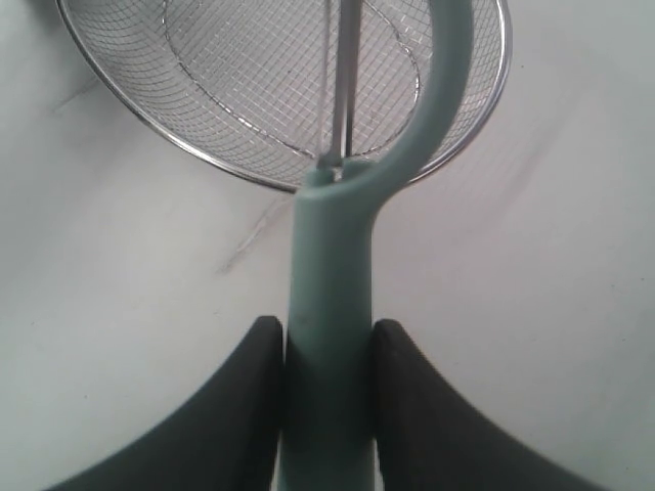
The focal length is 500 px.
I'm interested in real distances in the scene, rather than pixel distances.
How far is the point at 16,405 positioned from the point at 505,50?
0.376 meters

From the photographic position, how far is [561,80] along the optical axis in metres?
0.342

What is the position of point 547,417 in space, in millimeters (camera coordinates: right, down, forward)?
(128, 113, 297)

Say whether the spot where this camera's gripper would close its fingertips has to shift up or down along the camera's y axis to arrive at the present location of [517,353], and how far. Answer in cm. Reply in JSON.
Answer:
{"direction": "down", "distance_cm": 4.5}

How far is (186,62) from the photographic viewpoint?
37.4 cm

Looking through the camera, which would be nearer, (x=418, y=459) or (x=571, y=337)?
(x=418, y=459)

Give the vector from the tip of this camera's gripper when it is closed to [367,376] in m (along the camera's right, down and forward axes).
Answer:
(0.007, -0.002, -0.016)

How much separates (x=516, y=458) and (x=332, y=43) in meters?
0.338

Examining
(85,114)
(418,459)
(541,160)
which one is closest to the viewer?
(418,459)

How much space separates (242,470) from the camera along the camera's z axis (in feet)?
0.231

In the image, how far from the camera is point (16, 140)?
38.1 centimetres

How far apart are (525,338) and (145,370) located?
241 mm

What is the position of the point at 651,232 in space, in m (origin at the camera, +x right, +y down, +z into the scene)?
(0.199, 0.006, 0.313)

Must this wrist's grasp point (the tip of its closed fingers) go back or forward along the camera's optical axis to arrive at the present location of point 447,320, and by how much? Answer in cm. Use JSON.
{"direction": "forward", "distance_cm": 19.6}

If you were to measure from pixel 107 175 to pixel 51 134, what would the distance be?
58mm

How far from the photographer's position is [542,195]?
0.326 meters

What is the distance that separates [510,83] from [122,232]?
286 millimetres

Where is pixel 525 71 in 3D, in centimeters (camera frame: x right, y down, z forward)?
(13.5, -10.4, 34.6)

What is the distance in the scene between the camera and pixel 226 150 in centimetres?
34.8

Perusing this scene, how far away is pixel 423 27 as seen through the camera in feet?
1.161

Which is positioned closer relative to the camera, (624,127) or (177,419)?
(177,419)

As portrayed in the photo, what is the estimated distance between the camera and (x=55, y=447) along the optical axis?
12.87 inches

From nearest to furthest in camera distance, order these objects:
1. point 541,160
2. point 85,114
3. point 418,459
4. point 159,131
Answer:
point 418,459 → point 159,131 → point 541,160 → point 85,114

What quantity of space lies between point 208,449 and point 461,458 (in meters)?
0.033

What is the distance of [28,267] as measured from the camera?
357mm

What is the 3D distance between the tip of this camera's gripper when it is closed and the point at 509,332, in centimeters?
22.2

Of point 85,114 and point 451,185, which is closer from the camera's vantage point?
point 451,185
